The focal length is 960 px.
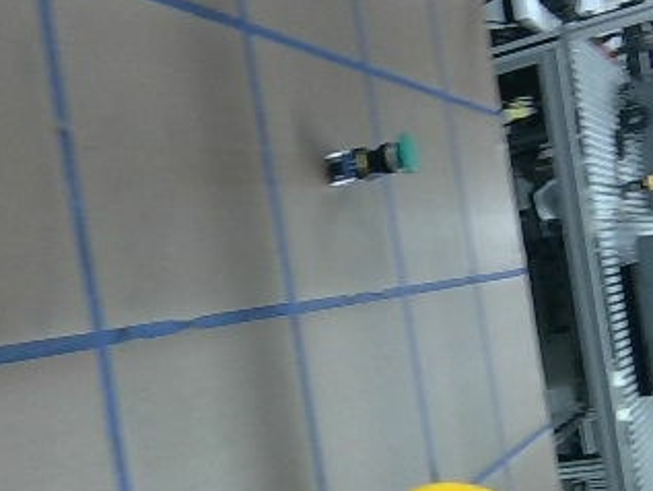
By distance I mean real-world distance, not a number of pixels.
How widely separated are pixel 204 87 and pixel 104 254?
189mm

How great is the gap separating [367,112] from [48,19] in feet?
1.444

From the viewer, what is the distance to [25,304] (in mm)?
547

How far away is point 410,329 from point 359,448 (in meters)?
0.185

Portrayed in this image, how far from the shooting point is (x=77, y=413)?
22.13 inches

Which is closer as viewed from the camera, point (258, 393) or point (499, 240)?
point (258, 393)

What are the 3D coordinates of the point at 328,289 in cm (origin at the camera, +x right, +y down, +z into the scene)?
(0.2, 3.9, 85.7)

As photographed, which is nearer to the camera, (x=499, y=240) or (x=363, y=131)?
(x=363, y=131)

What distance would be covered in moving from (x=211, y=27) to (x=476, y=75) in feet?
2.103

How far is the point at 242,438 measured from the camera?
2.294 feet

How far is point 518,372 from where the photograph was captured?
1276 mm

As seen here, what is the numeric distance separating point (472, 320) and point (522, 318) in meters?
0.191

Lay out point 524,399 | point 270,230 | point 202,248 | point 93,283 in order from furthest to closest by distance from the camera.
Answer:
point 524,399
point 270,230
point 202,248
point 93,283

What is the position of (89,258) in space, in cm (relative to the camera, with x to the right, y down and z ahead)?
(-14.2, 0.9, 59.8)

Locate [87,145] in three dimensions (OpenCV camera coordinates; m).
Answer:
(-0.147, -0.061, 0.617)

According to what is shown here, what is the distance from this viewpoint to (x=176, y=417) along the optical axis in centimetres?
63.9

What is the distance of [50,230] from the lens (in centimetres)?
57.5

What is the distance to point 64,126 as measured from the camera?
60.4cm

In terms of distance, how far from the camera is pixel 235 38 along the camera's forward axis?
796 millimetres

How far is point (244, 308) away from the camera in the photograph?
0.735m

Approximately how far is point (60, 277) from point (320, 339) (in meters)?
0.299

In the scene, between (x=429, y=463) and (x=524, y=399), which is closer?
(x=429, y=463)

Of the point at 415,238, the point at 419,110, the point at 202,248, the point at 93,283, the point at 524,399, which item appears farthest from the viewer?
the point at 524,399
